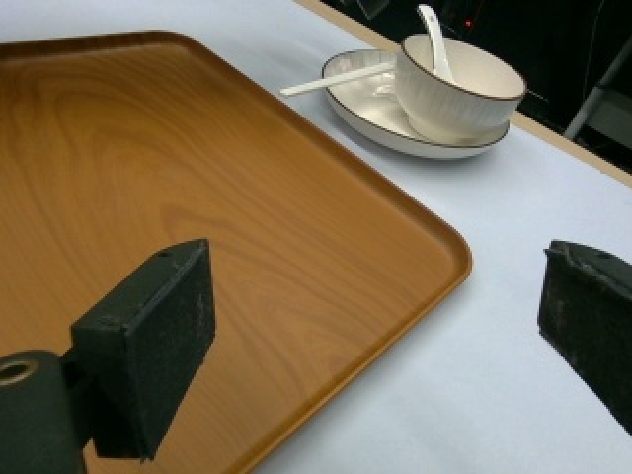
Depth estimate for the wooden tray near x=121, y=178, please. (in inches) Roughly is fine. About 11in.
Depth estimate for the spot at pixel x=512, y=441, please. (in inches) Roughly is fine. About 8in.
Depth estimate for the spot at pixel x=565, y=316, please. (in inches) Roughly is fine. About 3in.
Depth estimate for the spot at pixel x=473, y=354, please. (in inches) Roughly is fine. About 9in.
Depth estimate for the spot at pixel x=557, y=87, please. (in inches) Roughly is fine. About 67in.
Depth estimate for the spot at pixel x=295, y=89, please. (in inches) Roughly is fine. About 15in.
